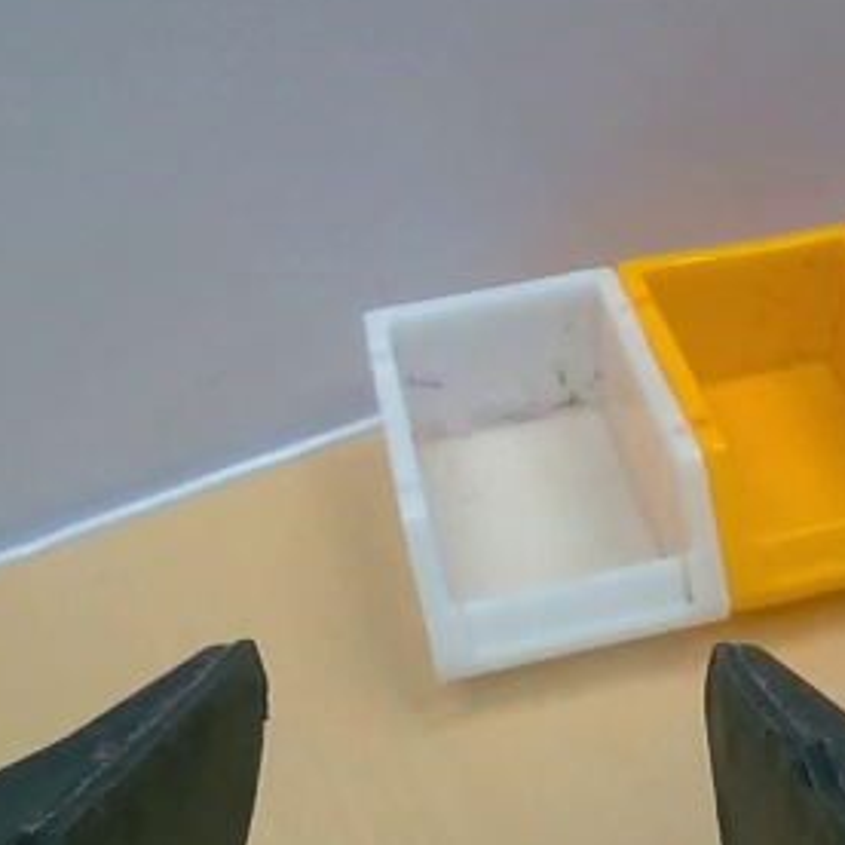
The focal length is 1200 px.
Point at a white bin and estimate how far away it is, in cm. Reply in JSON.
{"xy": [537, 433], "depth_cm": 60.2}
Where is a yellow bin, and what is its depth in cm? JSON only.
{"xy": [843, 424], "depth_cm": 58.8}
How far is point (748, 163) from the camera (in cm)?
62.8
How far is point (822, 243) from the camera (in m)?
0.572
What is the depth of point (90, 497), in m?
0.585
